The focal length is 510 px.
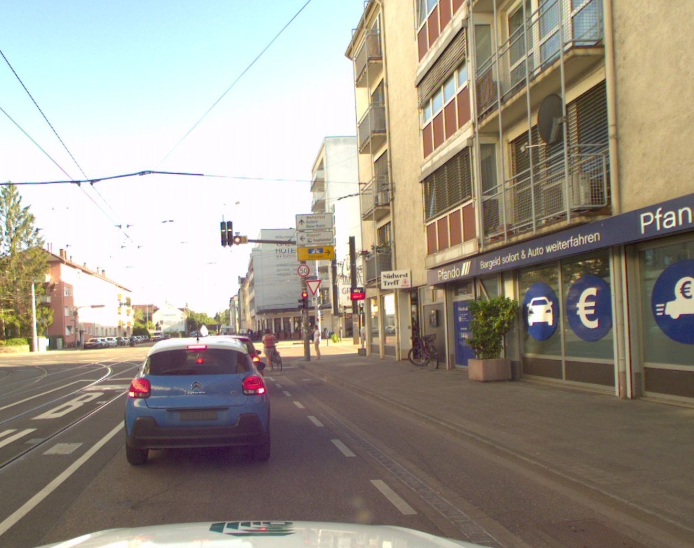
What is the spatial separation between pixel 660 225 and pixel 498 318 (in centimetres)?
437

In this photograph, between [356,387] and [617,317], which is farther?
[356,387]

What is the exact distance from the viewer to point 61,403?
10.3 metres

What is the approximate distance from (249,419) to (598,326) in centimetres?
708

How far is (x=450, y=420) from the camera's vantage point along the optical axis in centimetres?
781

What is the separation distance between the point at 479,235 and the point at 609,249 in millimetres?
3421

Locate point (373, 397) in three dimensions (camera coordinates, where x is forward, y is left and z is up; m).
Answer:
(10.97, -0.49, -2.61)

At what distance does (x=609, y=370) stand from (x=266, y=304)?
215 feet

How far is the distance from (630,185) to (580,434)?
4553mm

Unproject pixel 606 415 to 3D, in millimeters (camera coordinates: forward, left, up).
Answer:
(7727, -3455, -1974)

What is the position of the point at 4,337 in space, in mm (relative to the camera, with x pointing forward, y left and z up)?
(53337, 40704, -7213)

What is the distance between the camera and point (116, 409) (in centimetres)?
956

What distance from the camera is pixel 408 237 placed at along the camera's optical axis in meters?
18.6

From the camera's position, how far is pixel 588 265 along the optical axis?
13.4m

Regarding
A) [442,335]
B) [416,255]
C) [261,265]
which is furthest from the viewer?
[261,265]

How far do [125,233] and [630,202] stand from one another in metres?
15.6

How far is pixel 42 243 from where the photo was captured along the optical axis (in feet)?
182

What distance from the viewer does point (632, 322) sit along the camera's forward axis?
9205 millimetres

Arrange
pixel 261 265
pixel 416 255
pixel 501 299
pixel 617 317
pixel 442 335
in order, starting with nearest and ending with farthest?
pixel 617 317, pixel 501 299, pixel 442 335, pixel 416 255, pixel 261 265

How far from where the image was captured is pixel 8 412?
9022 mm

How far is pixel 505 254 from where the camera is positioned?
1178cm

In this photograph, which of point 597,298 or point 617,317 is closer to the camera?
point 617,317

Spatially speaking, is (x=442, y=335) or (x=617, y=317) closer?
(x=617, y=317)
